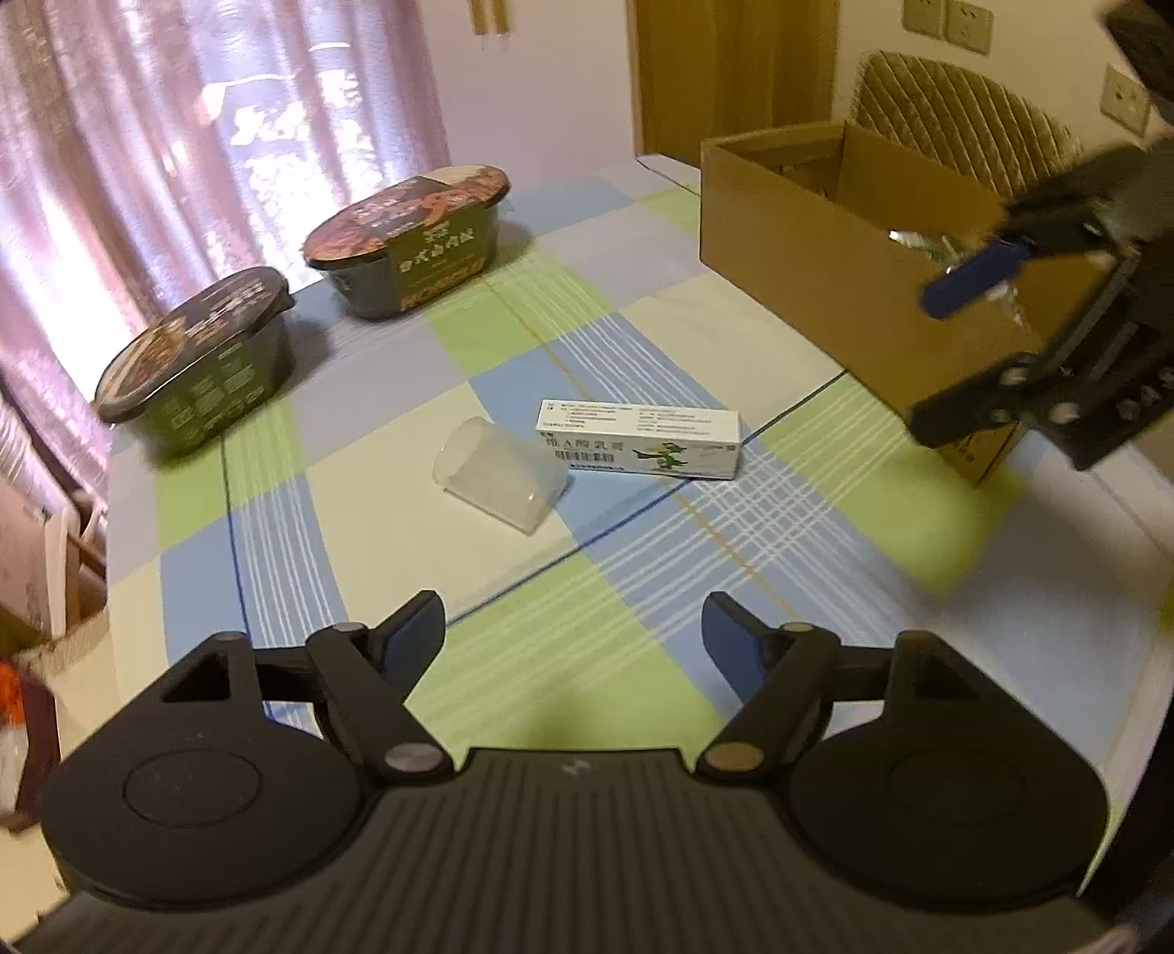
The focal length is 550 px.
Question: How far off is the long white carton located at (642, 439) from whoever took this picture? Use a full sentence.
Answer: The camera's distance to the long white carton located at (642, 439) comes out to 0.324 m.

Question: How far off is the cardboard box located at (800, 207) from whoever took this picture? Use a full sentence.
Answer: The camera's distance to the cardboard box located at (800, 207) comes out to 0.346 m.

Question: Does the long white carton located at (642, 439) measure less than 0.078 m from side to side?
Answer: Yes.

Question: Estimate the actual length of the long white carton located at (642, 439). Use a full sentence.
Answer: The actual length of the long white carton located at (642, 439) is close to 0.121 m.

